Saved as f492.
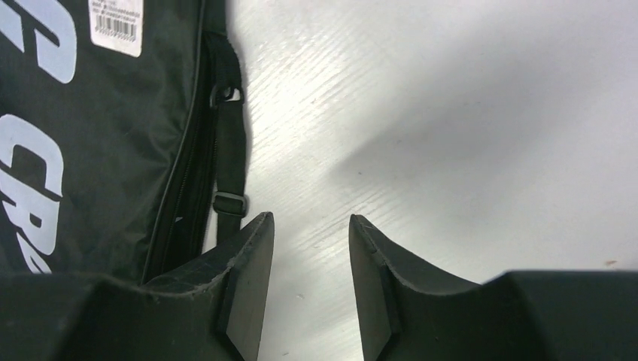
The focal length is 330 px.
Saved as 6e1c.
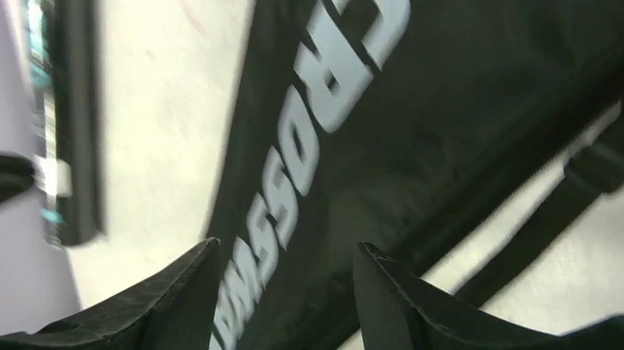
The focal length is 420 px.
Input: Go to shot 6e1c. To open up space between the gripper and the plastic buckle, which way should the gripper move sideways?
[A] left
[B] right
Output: [A] left
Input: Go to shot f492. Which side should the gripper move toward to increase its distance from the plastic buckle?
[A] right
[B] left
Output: [A] right
